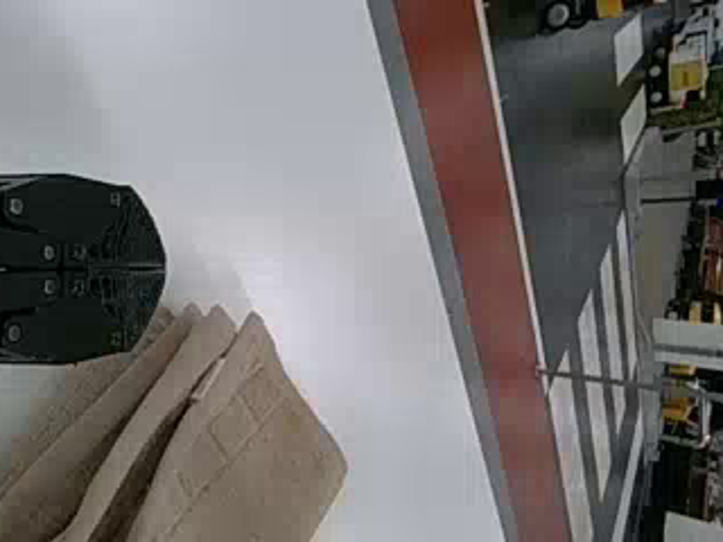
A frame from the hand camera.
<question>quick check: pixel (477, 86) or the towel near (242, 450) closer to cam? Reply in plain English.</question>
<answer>Between the towel near (242, 450) and pixel (477, 86), the nearer to the camera turns out to be the towel near (242, 450).</answer>
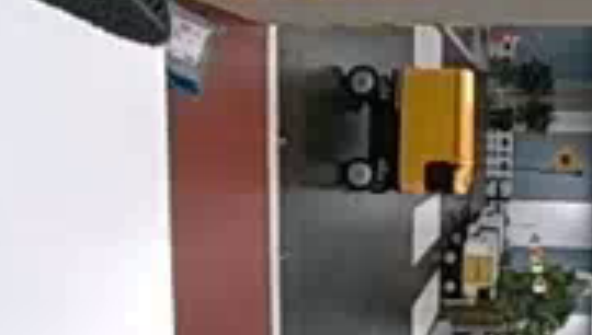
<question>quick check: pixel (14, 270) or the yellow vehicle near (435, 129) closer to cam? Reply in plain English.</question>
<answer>Between the yellow vehicle near (435, 129) and pixel (14, 270), the nearer to the camera turns out to be pixel (14, 270).</answer>
